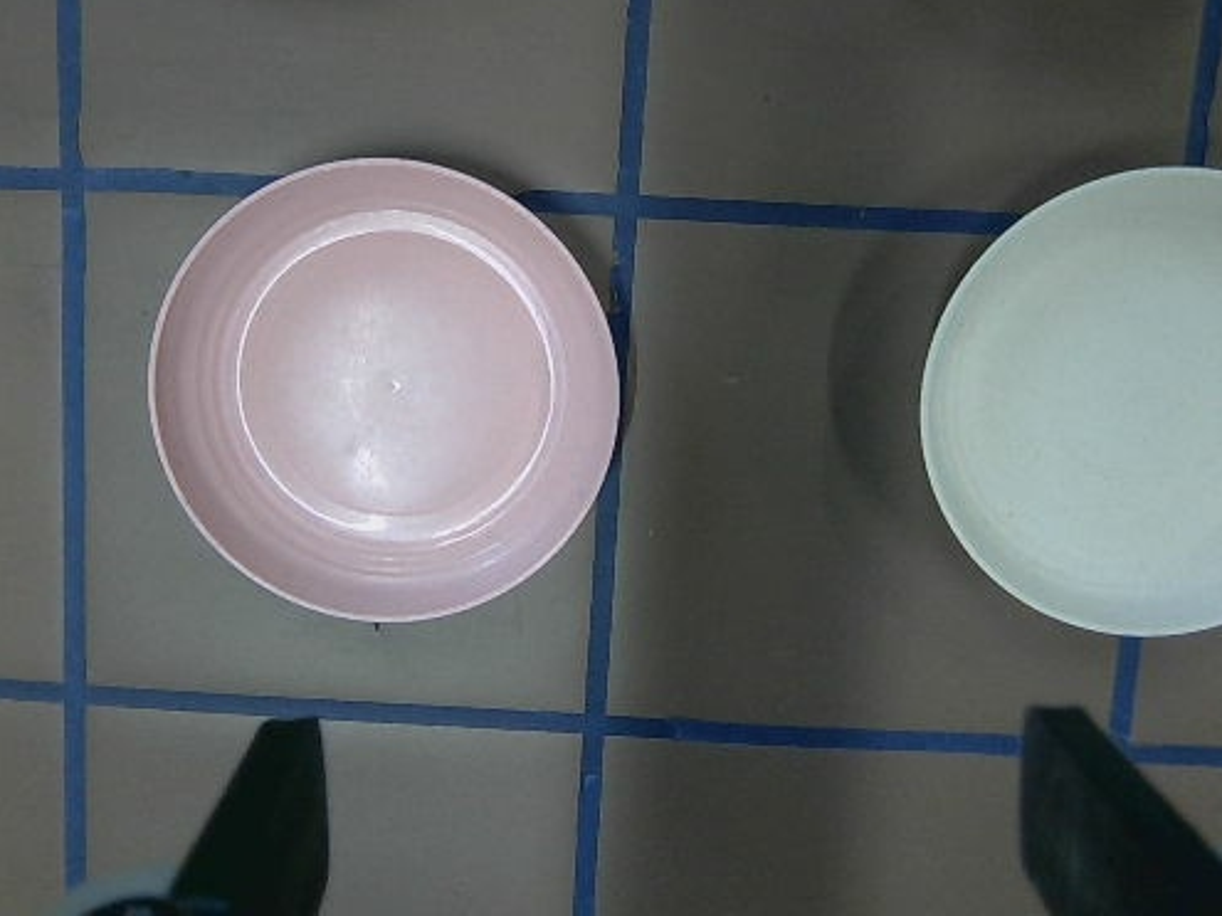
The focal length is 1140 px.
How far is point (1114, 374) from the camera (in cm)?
49.9
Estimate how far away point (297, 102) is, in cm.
49.7
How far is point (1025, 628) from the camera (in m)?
0.523
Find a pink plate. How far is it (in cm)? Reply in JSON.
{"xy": [381, 388], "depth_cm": 51.1}
